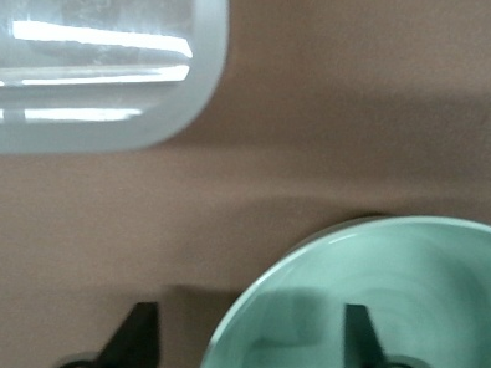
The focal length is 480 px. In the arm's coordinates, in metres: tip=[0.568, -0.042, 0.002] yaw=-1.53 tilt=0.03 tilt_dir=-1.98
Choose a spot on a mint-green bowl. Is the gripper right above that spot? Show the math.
Mint-green bowl: pixel (475, 318)
Going straight down, the gripper lands at: (249, 345)
Gap right in the picture ≈ 0.079 m
Gap up in the picture ≈ 0.005 m
Picture right, in the arm's axes = (cos(yaw), sin(yaw)) = (cos(-1.53), sin(-1.53)) = (0.041, -0.999)
Picture up, in the arm's axes = (-sin(yaw), cos(yaw)) = (0.999, 0.041)
Move = gap right × picture right + gap up × picture up = 0.079 × (0.041, -0.999) + 0.005 × (0.999, 0.041) = (0.008, -0.079) m
Target = tip + move = (0.568, -0.042) + (0.008, -0.079) = (0.576, -0.121) m
Distance to move = √(0.008² + (-0.079)²) = 0.079 m
Lined up (within 0.02 m)? 0.079 ≥ 0.02, so no
